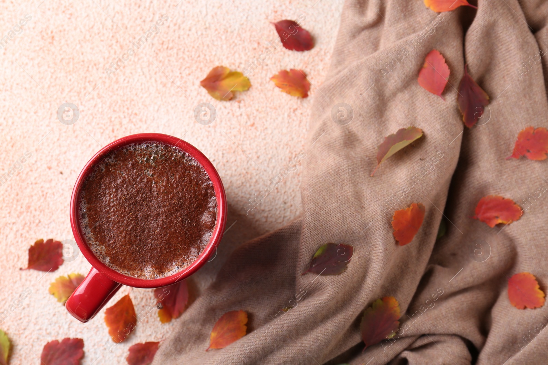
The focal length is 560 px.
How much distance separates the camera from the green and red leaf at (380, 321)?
Approximately 13.8 inches.
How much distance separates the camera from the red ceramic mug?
Approximately 11.7 inches.
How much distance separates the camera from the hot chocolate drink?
Approximately 12.0 inches.
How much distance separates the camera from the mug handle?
Approximately 11.9 inches.
